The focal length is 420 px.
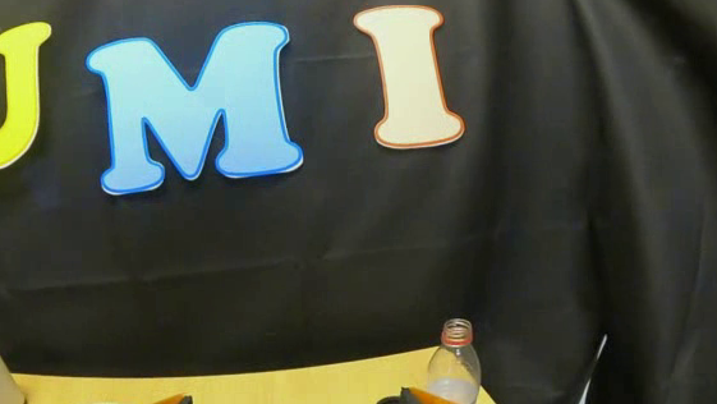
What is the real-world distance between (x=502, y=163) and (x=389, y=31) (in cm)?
33.8

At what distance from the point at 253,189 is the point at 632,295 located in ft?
2.322

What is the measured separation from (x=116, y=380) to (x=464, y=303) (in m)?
0.664

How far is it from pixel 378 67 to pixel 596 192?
1.588 ft

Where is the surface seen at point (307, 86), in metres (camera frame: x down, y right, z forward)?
(-0.225, -0.081, 0.677)

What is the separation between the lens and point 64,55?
21.99 inches

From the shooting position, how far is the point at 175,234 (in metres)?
0.656

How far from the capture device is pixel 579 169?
2.336 feet

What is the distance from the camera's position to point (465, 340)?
0.368m

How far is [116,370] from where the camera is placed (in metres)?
0.650

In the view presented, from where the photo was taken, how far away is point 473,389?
367mm

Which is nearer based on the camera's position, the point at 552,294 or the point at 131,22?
the point at 131,22

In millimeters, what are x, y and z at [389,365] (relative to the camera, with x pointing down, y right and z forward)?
(296, 58, 621)

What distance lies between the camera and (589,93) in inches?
27.51

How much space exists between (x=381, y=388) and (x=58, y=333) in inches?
24.55

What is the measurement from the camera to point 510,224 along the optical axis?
73.5 cm

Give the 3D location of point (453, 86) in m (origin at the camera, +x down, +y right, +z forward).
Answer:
(-0.238, 0.178, 0.718)

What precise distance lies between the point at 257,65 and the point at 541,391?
89.9 centimetres

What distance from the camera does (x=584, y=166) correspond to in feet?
2.333

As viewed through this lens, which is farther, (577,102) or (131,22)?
(577,102)
